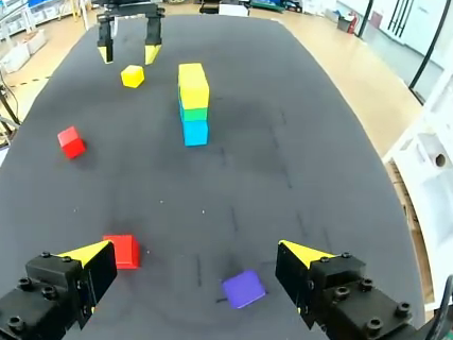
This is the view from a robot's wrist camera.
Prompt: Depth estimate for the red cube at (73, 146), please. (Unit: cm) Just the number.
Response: 27.9

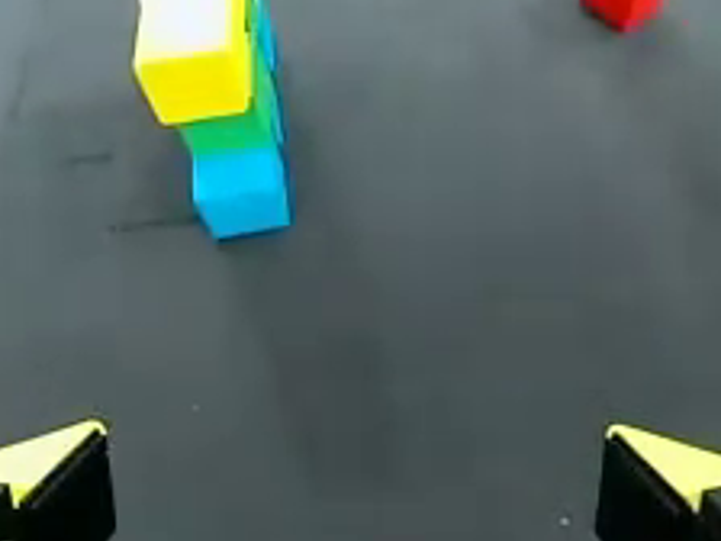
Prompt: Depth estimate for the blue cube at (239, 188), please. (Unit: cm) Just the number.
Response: 24.0

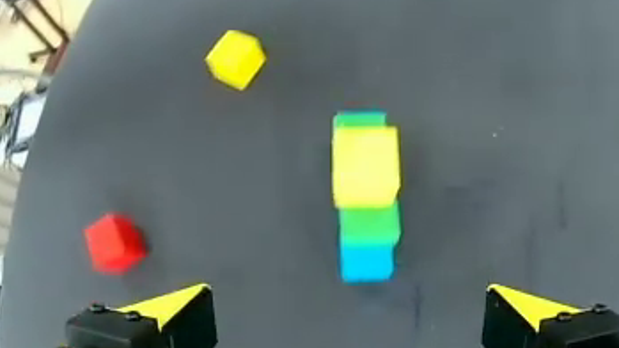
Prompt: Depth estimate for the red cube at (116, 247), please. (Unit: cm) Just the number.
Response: 21.3

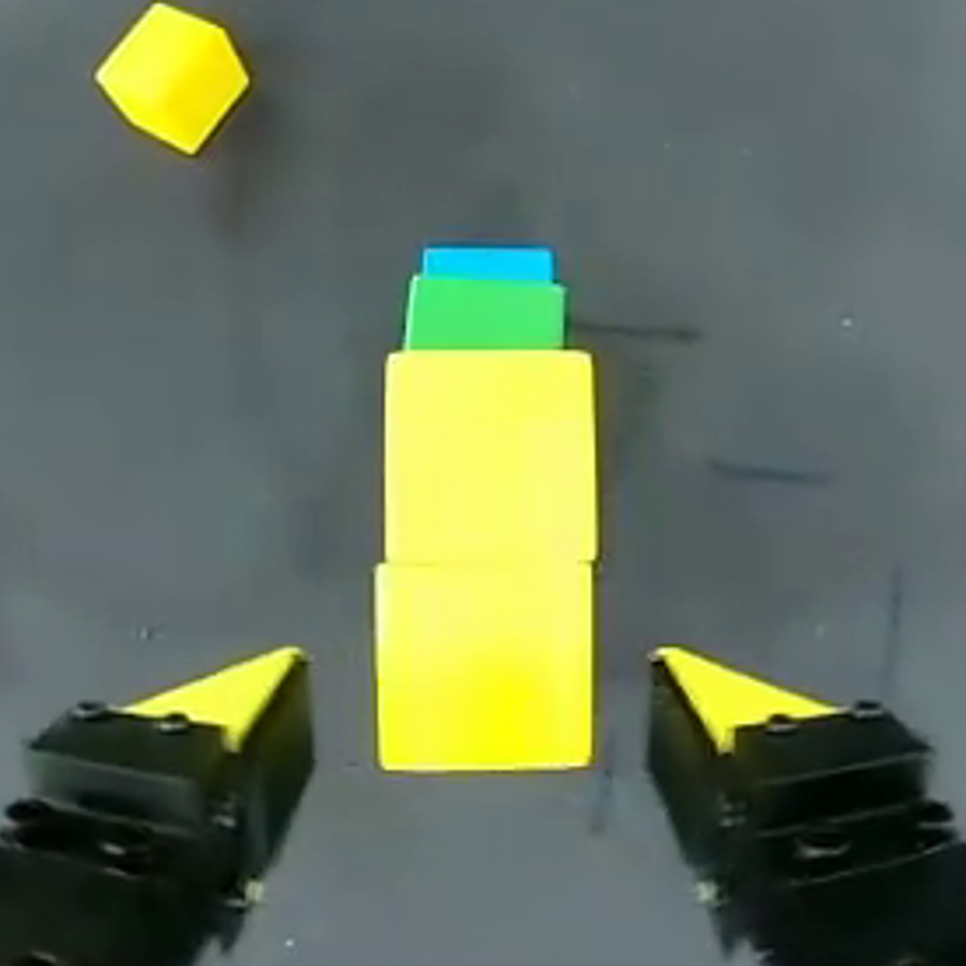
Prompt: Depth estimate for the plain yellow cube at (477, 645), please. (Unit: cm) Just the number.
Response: 9.9

